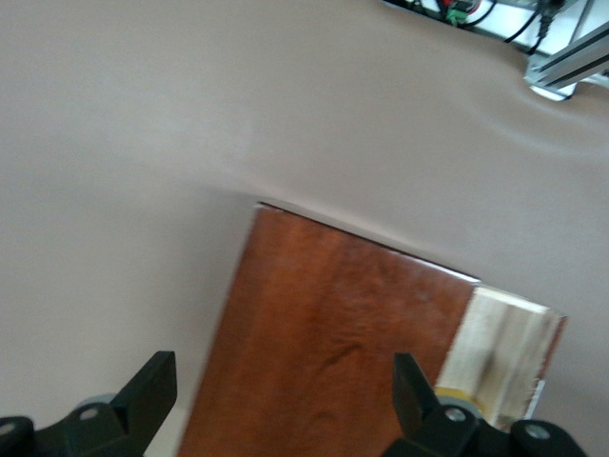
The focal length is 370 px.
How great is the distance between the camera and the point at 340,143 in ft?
1.965

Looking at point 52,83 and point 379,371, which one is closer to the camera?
point 379,371

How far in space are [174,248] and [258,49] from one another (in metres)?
0.356

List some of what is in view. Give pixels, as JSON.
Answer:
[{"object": "drawer", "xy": [504, 343]}]

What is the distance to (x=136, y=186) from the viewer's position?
2.019 ft

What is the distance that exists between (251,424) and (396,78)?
0.537 m

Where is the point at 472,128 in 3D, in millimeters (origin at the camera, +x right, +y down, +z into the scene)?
(266, -168, 591)

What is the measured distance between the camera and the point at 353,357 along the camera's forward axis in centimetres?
41.4

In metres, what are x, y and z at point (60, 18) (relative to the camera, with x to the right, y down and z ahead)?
(-0.400, -0.347, 0.593)

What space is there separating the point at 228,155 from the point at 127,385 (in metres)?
0.522

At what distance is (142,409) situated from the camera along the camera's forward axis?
0.393 feet

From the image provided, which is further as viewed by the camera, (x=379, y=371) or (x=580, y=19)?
(x=580, y=19)

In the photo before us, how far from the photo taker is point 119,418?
110 millimetres

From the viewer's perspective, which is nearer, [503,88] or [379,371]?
[379,371]

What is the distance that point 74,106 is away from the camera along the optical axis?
0.606m

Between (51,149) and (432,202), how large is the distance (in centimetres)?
64.1

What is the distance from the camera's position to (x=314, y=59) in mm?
588

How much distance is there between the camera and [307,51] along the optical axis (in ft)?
1.926
